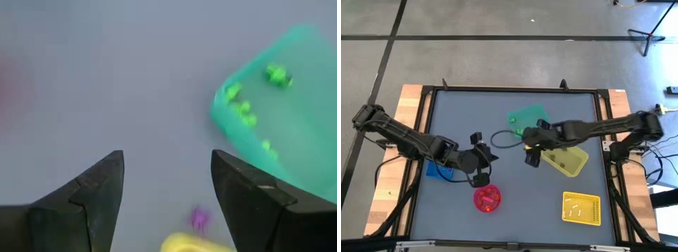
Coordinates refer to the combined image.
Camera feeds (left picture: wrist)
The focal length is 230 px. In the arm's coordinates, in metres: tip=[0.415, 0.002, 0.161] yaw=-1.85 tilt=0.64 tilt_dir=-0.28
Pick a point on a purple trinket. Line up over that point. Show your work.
Purple trinket: pixel (200, 217)
Spot straight below the gripper: (155, 179)
Error right in the picture ≈ 0.051 m
Error up in the picture ≈ -0.041 m
Picture right, in the arm's axes = (cos(yaw), sin(yaw)) = (cos(-1.85), sin(-1.85)) = (-0.276, -0.961)
Picture up, in the arm's axes = (-sin(yaw), cos(yaw)) = (0.961, -0.276)
Move = error right * picture right + error up * picture up = 0.051 * (-0.276, -0.961) + (-0.041) * (0.961, -0.276) = (-0.053, -0.038) m
Target = tip + move = (0.415, 0.002) + (-0.053, -0.038) = (0.362, -0.036) m
Distance to move = sqrt((-0.053)^2 + (-0.038)^2) = 0.065 m
Lined up to begin with (within 0.02 m)? 0.065 >= 0.02, so no
